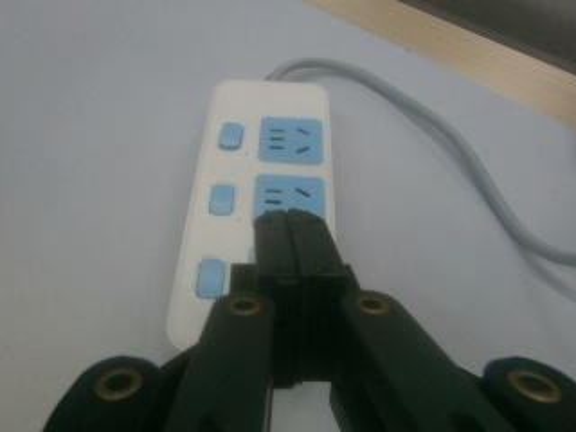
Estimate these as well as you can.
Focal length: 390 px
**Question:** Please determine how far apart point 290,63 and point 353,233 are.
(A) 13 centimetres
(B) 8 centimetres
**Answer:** (A) 13 centimetres

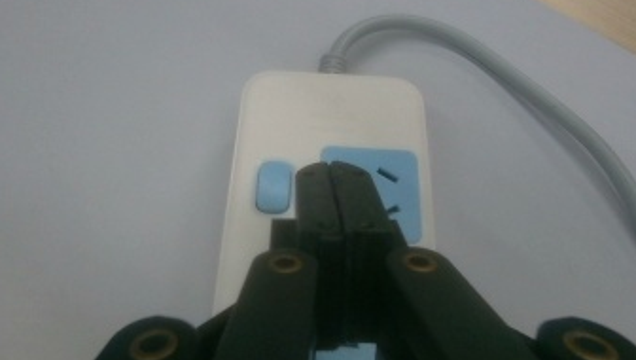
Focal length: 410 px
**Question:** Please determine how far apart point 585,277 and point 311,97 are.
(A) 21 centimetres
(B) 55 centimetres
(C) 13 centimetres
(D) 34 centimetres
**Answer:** (C) 13 centimetres

